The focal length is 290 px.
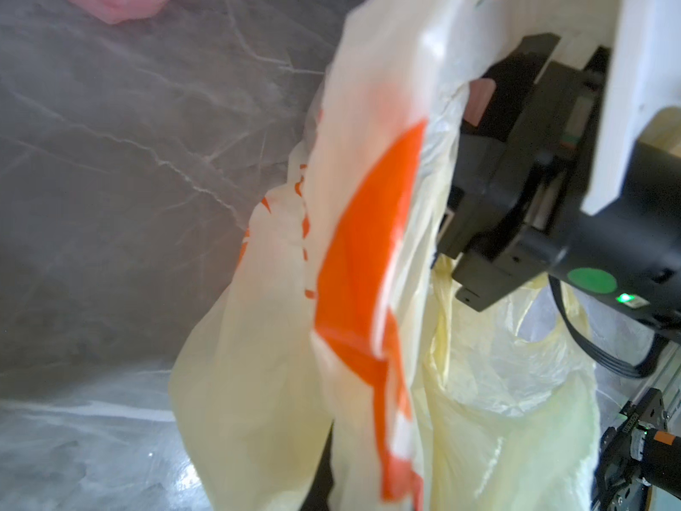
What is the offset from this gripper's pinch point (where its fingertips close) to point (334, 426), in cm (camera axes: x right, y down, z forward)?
(-0.6, -1.6, -3.6)

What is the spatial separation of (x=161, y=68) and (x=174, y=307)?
0.369 ft

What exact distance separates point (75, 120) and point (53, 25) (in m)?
0.039

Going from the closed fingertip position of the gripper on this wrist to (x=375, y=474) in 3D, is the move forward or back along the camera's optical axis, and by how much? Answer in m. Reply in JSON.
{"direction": "back", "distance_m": 0.044}

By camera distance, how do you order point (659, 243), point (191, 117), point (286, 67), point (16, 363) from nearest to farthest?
1. point (659, 243)
2. point (16, 363)
3. point (191, 117)
4. point (286, 67)

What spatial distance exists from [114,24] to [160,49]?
0.063ft

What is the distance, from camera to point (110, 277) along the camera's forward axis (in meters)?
0.136

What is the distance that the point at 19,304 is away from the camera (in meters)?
0.123

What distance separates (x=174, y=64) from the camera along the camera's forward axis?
0.491 ft

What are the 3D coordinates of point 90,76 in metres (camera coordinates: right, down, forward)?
(-0.113, -0.076, 0.135)

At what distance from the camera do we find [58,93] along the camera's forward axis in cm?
13.0

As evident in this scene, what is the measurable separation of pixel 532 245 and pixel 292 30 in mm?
182

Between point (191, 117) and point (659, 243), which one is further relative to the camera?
point (191, 117)

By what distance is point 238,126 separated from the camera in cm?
16.3

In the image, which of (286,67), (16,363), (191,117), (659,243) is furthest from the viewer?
(286,67)

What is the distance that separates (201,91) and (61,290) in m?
0.109

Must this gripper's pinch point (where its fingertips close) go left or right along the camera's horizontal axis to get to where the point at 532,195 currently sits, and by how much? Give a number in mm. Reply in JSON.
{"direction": "right", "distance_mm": 58}

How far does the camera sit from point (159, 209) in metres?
0.145

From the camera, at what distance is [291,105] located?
0.177 meters

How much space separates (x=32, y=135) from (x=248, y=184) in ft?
0.287

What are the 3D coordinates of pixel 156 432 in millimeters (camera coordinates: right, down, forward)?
(-87, 79, 142)

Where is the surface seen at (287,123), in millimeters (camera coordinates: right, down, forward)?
(-32, -76, 176)

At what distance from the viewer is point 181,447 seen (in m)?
0.146

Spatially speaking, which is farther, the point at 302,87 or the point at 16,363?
the point at 302,87

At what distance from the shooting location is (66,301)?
0.424 feet

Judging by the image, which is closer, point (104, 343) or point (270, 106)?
point (104, 343)

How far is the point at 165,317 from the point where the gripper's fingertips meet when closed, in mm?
105
